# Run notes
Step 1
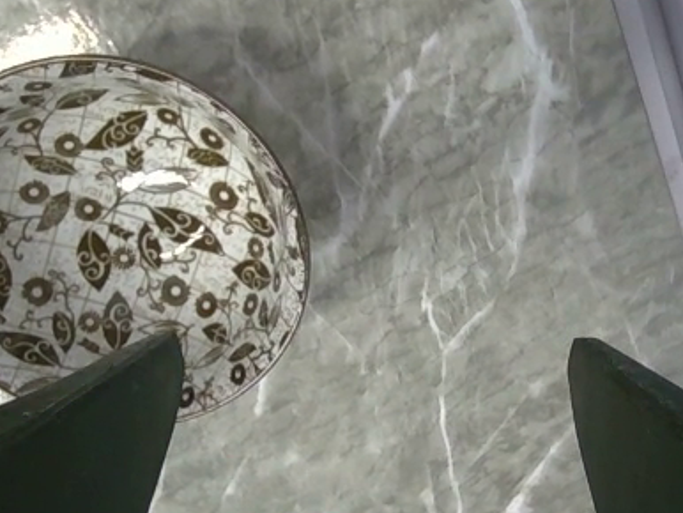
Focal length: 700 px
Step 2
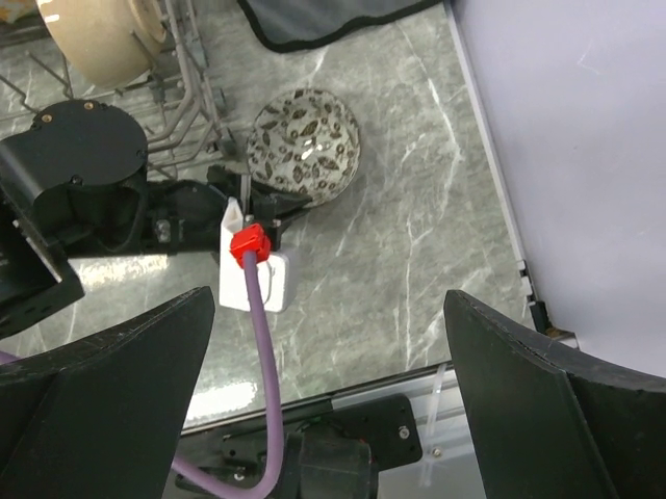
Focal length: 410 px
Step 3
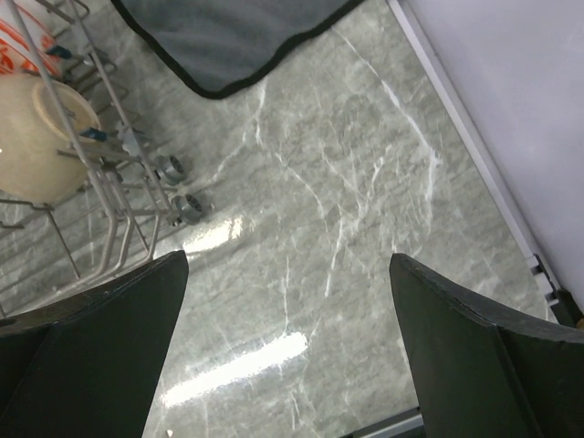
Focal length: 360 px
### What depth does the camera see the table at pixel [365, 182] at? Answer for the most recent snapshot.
About 0.369 meters.

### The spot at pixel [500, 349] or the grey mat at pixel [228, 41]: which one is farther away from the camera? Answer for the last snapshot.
The grey mat at pixel [228, 41].

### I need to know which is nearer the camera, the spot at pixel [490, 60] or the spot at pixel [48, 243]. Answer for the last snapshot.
The spot at pixel [490, 60].

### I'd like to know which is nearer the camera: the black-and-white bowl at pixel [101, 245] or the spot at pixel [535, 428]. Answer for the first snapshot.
The black-and-white bowl at pixel [101, 245].

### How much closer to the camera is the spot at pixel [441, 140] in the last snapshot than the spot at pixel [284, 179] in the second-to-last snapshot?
0.074 meters.

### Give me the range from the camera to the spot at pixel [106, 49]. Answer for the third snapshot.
About 0.415 meters.

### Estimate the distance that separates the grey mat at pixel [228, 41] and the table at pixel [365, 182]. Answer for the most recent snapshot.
About 0.210 meters.

